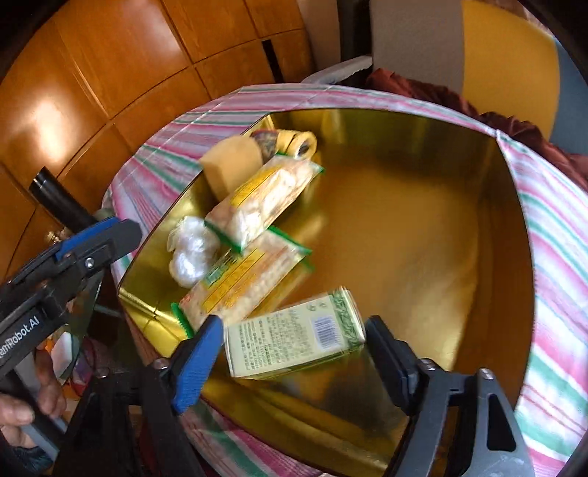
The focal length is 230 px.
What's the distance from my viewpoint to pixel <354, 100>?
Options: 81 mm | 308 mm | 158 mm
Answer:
308 mm
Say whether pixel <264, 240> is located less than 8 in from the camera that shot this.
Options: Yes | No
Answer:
Yes
